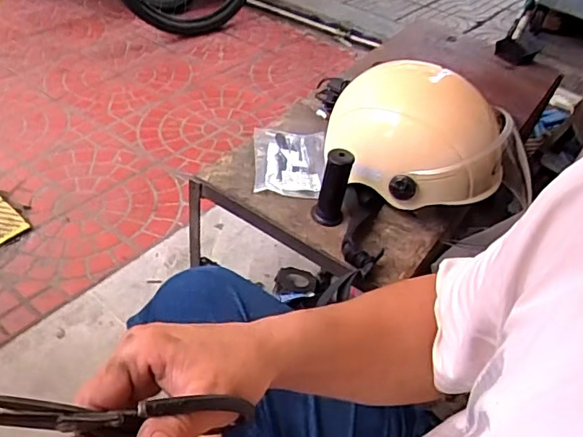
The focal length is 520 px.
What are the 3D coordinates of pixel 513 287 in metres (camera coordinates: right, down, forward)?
(0.138, 0.043, 0.337)

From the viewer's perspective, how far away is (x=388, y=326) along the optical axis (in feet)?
1.423

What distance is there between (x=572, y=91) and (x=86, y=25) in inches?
68.25

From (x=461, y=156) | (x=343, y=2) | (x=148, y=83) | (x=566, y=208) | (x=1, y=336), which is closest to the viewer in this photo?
(x=566, y=208)

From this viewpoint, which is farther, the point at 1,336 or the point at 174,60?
the point at 174,60

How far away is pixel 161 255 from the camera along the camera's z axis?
1121mm

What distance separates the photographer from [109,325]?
3.235 ft

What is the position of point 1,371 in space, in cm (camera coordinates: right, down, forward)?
(-49.4, 26.2, 86.2)

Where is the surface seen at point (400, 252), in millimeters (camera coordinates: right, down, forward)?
(149, 46, 737)

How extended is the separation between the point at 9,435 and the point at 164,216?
0.563m

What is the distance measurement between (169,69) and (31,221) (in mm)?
839

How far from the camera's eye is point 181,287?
56.6 cm

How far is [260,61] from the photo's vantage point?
6.258 ft

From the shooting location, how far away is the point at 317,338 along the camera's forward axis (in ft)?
1.268

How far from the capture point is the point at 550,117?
160.0cm

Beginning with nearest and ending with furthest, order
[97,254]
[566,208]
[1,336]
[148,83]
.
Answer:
[566,208] → [1,336] → [97,254] → [148,83]

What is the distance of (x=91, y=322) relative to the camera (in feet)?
3.242

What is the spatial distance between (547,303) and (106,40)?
199.8cm

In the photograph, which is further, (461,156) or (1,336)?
(1,336)

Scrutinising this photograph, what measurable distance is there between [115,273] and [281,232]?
1.628 ft

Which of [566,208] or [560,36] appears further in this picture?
[560,36]

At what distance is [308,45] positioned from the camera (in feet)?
6.804

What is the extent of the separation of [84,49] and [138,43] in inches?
7.77
